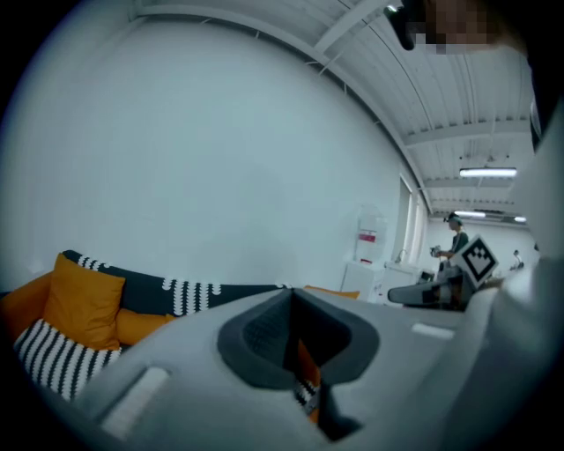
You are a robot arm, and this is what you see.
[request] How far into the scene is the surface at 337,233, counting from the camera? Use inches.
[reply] about 44.2 in
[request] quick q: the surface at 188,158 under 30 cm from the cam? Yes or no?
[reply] no
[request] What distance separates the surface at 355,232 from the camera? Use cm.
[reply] about 125.7 cm
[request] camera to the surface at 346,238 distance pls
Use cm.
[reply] about 119.0 cm
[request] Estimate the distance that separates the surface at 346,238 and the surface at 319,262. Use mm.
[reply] about 383 mm
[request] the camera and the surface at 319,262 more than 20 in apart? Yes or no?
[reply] yes
